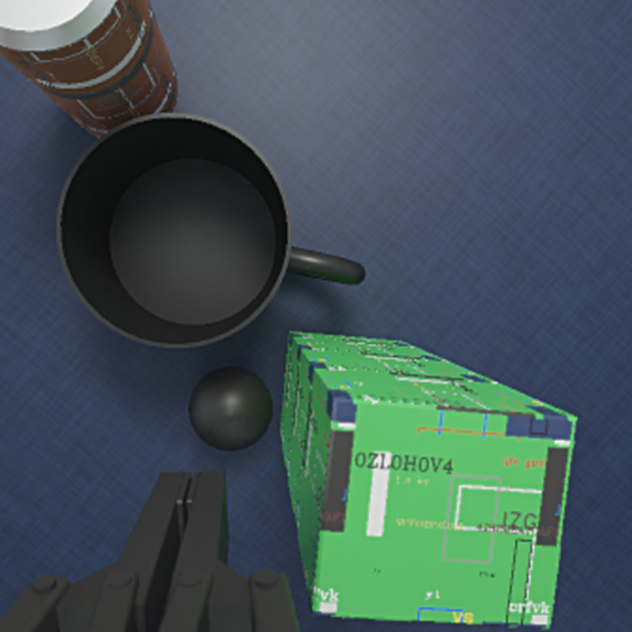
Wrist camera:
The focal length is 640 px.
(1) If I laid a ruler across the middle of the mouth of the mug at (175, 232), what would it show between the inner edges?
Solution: 8.4 cm.
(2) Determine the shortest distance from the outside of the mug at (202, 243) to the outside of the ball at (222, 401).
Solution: 1.9 cm.
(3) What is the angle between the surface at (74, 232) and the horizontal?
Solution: 89 degrees.
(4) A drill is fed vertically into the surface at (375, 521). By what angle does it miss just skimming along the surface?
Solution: 90 degrees.
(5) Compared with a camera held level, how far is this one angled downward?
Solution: 83 degrees.
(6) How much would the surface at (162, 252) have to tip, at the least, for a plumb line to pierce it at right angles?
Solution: 0 degrees.
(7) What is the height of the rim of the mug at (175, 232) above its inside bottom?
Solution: 7.3 cm.
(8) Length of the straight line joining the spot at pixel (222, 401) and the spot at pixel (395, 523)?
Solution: 14.6 cm.
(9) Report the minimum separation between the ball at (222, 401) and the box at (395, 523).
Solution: 0.6 cm.
